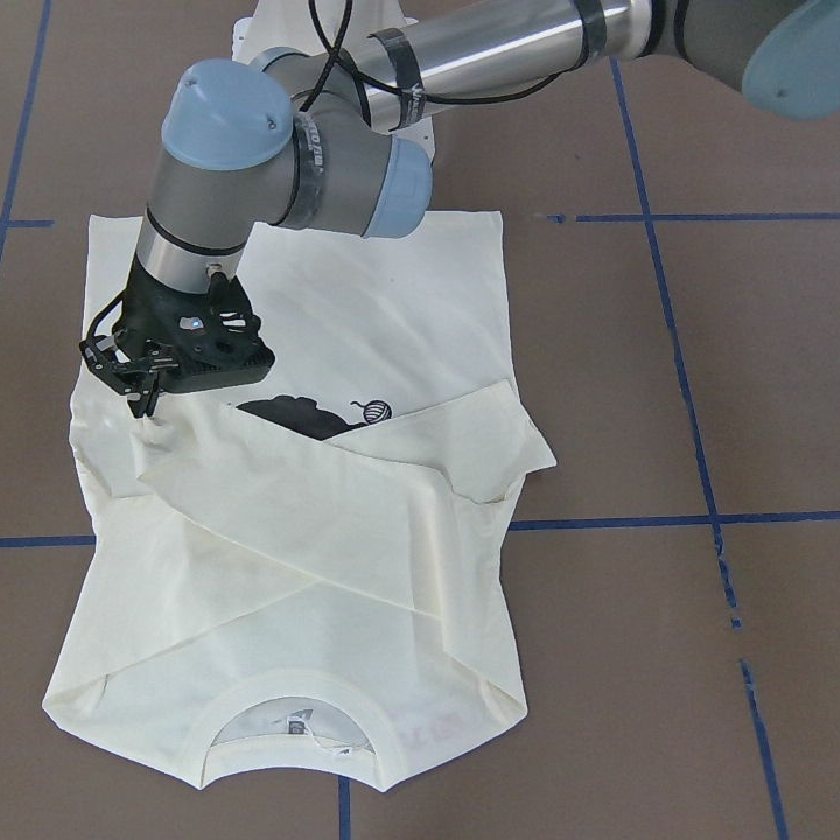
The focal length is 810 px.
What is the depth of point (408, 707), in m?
0.760
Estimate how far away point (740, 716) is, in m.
0.773
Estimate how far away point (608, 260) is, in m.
0.996
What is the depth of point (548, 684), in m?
0.780
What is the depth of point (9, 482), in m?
0.844
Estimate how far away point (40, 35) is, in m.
1.110
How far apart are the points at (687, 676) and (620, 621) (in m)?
0.080
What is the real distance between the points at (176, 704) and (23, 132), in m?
0.744
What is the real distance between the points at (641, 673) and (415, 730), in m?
0.228
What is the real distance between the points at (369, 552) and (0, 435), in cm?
41.3
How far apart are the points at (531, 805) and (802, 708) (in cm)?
28.3
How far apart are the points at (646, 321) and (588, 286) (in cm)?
8.1
